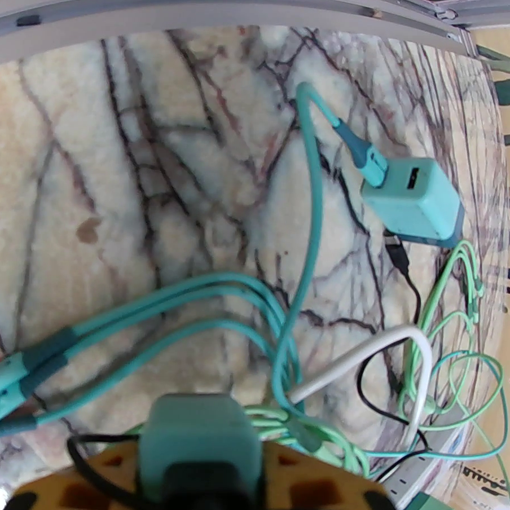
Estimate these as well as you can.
[request] Were the photo reflected across its vertical midline, where would the teal adapter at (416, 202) end up, right or left? Answer in JSON.
[reply] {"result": "left"}
[request] With two side-by-side cameras at this spot, which would have the bigger pixel offset between views: the power strip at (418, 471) or the teal adapter? Answer in JSON.
[reply] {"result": "the teal adapter"}
[request] Would a small move of the gripper to the camera's right take it farther from the teal adapter? Answer in JSON.
[reply] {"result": "no"}
[request] Which word, right or left, makes 'the power strip is not to the ___ of the gripper' true from the camera's view? Answer in JSON.
[reply] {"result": "left"}
[request] To centre the power strip in view, should the wrist camera pan left or right? Answer in JSON.
[reply] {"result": "right"}
[request] Making a collage where they overlap and the real depth order is kept, which of the teal adapter or the power strip goes behind? Answer in JSON.
[reply] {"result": "the power strip"}
